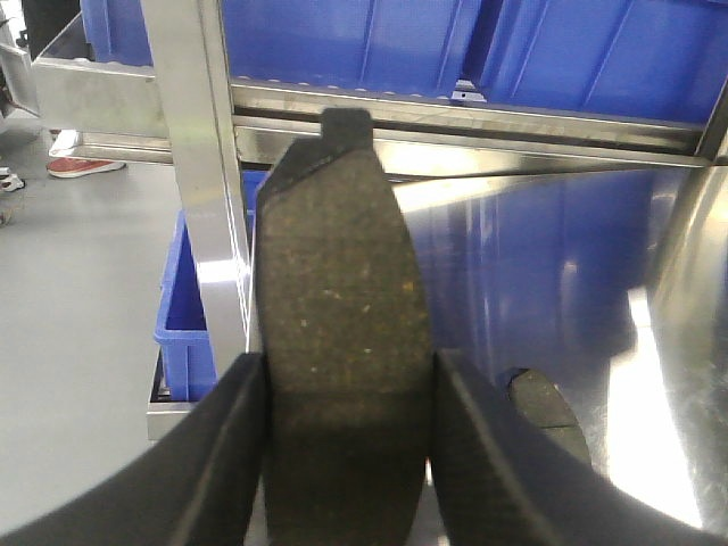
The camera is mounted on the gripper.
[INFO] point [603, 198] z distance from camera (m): 0.600
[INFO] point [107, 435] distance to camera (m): 1.295
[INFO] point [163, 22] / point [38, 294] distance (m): 1.468
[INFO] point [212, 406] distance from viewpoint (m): 0.093
